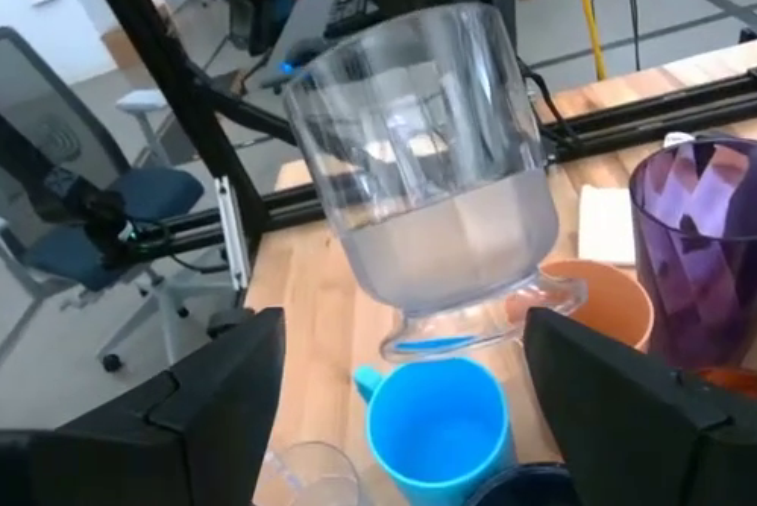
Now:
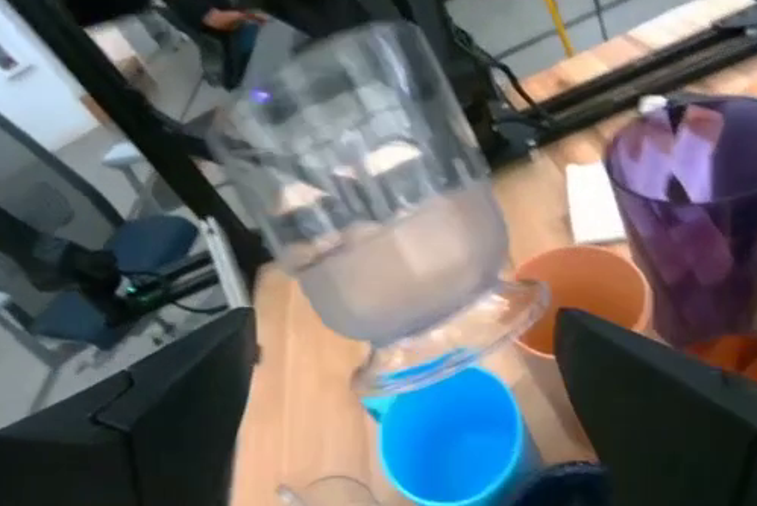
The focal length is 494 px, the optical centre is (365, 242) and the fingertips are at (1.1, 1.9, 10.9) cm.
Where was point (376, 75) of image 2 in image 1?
[455, 54]
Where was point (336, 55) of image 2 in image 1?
[419, 28]
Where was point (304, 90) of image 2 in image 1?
[381, 57]
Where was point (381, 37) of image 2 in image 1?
[467, 16]
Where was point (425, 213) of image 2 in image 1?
[489, 190]
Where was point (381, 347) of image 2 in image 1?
[417, 316]
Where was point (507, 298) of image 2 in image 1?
[543, 290]
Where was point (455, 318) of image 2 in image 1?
[491, 300]
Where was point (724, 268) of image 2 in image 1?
[726, 305]
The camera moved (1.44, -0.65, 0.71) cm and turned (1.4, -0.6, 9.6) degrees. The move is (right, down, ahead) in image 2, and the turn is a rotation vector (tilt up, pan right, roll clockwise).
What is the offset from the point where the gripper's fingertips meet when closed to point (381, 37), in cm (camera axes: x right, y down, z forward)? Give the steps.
In image 1: (467, 16)
Lens distortion: small
Corrected for the turn = (467, 16) rotated by (-1.4, 0.6, -9.6) degrees = (433, 16)
Disparity in x = 433 - 381 = 52 px
Pixels from centre = 433 - 365 = 68 px
Depth = (focal length × move right - pixels from centre × move ahead) / disparity = (494 × 1.44 - 68 × 0.71) / 52 = (711.36 - 48.28) / 52 = 663.08 / 52 = 12.8 cm
Right of the camera = (x - centre x) × depth / focal length = (381 - 365) × 12.8 / 494 = 0.4 cm
Down from the camera = (y - centre y) × depth / focal length = (37 - 242) × 12.8 / 494 = -5.3 cm
Offset = (right, down, depth) - fingertips = (0.4, -5.3, 12.8) - (1.1, 1.9, 10.9) = (-0.7, -7.2, 1.9) cm
Between the fingers? no
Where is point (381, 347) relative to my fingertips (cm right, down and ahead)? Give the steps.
In image 1: (417, 316)
Lens distortion: small
Corrected for the turn = (417, 316) rotated by (-1.4, 0.6, -9.6) degrees = (435, 318)
Disparity in x = 435 - 381 = 54 px
Pixels from centre = 435 - 365 = 70 px
Depth = (focal length × move right - pixels from centre × move ahead) / disparity = (494 × 1.44 - 70 × 0.71) / 54 = (711.36 - 49.7) / 54 = 661.66 / 54 = 12.3 cm
Right of the camera = (x - centre x) × depth / focal length = (381 - 365) × 12.3 / 494 = 0.4 cm
Down from the camera = (y - centre y) × depth / focal length = (347 - 242) × 12.3 / 494 = 2.6 cm
Offset = (right, down, depth) - fingertips = (0.4, 2.6, 12.3) - (1.1, 1.9, 10.9) = (-0.7, 0.7, 1.4) cm
Between the fingers? maybe
